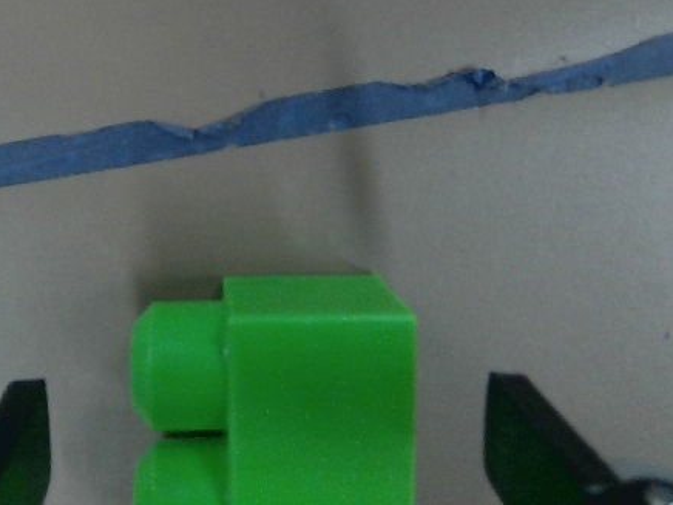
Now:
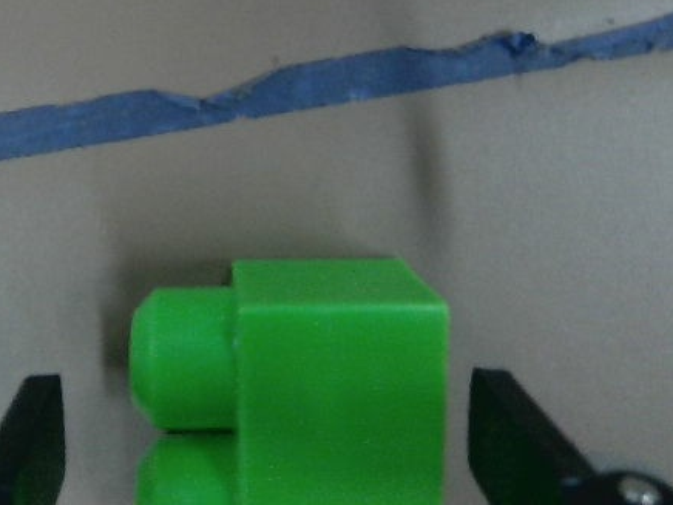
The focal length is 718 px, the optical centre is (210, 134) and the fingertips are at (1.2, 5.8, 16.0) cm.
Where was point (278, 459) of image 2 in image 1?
[266, 460]
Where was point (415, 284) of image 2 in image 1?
[389, 298]
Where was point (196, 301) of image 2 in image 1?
[190, 314]
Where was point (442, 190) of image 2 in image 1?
[413, 212]
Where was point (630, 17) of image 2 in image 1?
[581, 55]
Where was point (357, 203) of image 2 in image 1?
[337, 224]
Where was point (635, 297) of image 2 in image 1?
[591, 309]
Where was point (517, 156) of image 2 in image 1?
[482, 181]
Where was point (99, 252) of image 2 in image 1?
[102, 269]
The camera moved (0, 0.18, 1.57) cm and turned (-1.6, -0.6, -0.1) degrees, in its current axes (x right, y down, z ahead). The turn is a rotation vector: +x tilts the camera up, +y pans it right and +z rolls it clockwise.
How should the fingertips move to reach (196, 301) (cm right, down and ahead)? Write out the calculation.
Same point in image 1: (190, 314)
Lens distortion: small
Without the rotation = (190, 314) rotated by (1.6, 0.6, 0.1) degrees = (197, 293)
Disparity in y = 293 - 301 = -8 px, too small to triangulate
Depth ≈ 14.0 cm
Right of the camera = (x - centre x) · depth / focal length = (196 - 210) · 14.0 / 718 = -0.3 cm
Down from the camera = (y - centre y) · depth / focal length = (301 - 134) · 14.0 / 718 = 3.3 cm
Offset = (right, down, depth) - fingertips = (-0.3, 3.3, 14.0) - (1.2, 5.8, 16.0) = (-1.5, -2.5, -2.0) cm
Would closing now pinch that exact spot? no
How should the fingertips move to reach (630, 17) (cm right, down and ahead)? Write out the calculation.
Same point in image 1: (581, 55)
Lens distortion: small
Without the rotation = (581, 55) rotated by (1.6, 0.6, 0.1) degrees = (592, 35)
Disparity in x = 592 - 630 = -38 px
Pixels from centre = 592 - 210 = 382 px
Depth = (focal length · move right - pixels from centre · move ahead) / disparity = (718 · 0 - 382 · 1.57) / (-38) = (0 - 599.74) / (-38) = -599.74 / (-38) = 15.8 cm
Right of the camera = (x - centre x) · depth / focal length = (630 - 210) · 15.8 / 718 = 9.2 cm
Down from the camera = (y - centre y) · depth / focal length = (17 - 134) · 15.8 / 718 = -2.6 cm
Offset = (right, down, depth) - fingertips = (9.2, -2.6, 15.8) - (1.2, 5.8, 16.0) = (8.0, -8.4, -0.2) cm
Would closing now pinch that exact spot? no
